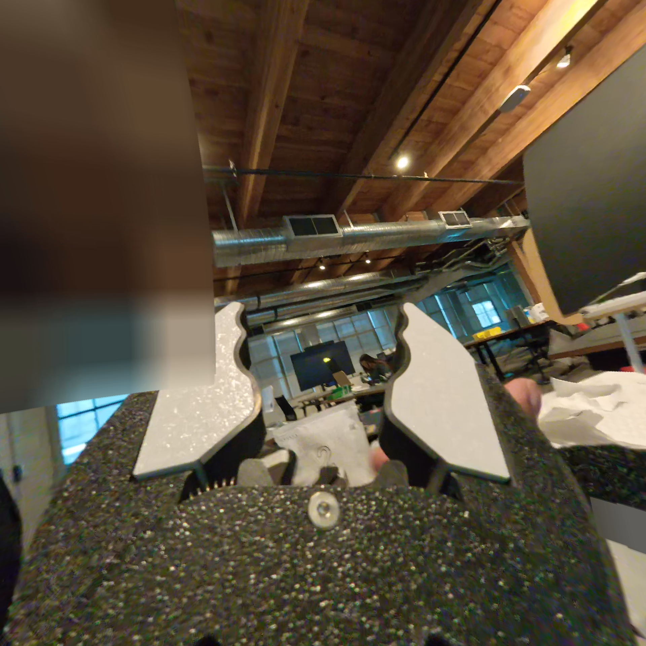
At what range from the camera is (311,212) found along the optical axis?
4.10 metres

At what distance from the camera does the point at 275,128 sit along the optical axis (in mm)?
2245

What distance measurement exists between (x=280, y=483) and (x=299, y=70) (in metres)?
2.98

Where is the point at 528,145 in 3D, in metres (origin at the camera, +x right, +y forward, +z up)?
(2.809, 3.712, 2.431)

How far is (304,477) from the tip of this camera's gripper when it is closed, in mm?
445

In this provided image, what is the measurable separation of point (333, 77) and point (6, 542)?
3.18 metres

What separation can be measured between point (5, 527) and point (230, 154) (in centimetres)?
319.0

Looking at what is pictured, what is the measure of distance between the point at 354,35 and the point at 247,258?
2.15 m

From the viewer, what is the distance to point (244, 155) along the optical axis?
2728 mm

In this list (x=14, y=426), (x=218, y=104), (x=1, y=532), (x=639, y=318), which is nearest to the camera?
(x=1, y=532)

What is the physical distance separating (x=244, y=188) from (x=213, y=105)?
776mm

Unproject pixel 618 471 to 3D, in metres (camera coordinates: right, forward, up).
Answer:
(0.301, 0.276, -0.152)

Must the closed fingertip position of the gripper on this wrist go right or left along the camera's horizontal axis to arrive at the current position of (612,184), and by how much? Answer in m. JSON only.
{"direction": "right", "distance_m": 0.504}

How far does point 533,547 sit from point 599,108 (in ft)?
2.67

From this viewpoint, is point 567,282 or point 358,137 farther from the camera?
point 358,137

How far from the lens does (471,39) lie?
7.959ft

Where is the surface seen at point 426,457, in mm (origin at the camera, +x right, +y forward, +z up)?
(25, 64, -32)

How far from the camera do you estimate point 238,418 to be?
0.231 feet

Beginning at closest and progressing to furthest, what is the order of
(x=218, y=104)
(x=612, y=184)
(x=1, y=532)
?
(x=1, y=532) < (x=612, y=184) < (x=218, y=104)

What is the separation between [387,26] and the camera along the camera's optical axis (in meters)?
2.15

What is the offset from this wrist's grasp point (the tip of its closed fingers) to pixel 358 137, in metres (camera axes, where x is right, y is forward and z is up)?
(0.399, 2.902, 2.072)

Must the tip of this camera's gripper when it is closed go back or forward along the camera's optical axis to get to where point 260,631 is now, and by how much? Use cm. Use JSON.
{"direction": "back", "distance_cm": 10.7}

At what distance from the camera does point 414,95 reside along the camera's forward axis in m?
2.43

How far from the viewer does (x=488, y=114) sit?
9.772ft

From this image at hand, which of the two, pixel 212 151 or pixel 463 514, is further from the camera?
pixel 212 151

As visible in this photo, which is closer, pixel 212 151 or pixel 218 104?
pixel 218 104

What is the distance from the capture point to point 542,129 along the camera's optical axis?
3.51 m
